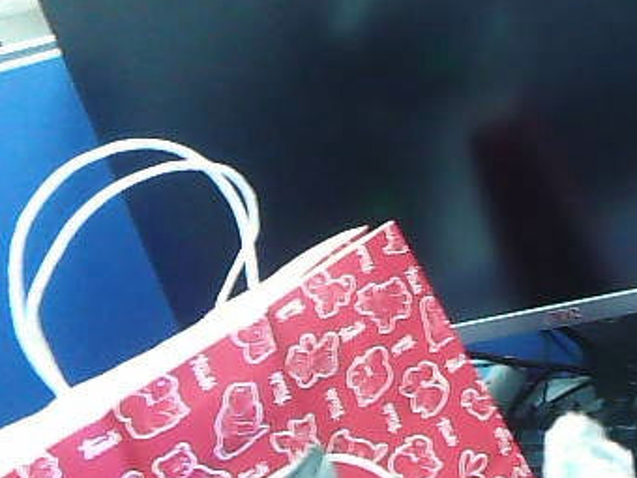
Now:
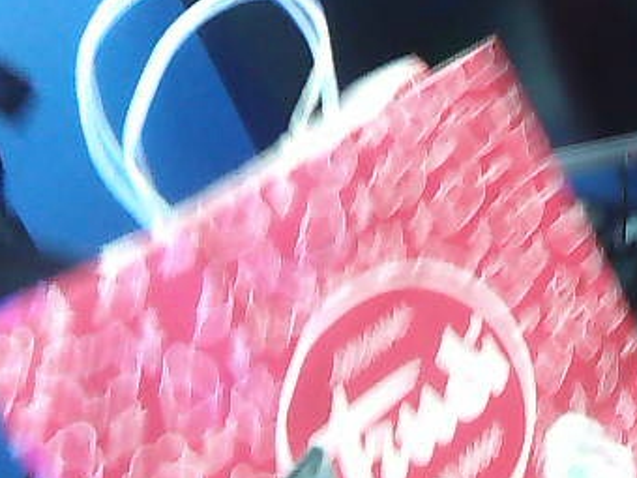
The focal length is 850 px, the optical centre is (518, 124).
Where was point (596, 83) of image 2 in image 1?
[517, 248]
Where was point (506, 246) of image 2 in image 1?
[416, 422]
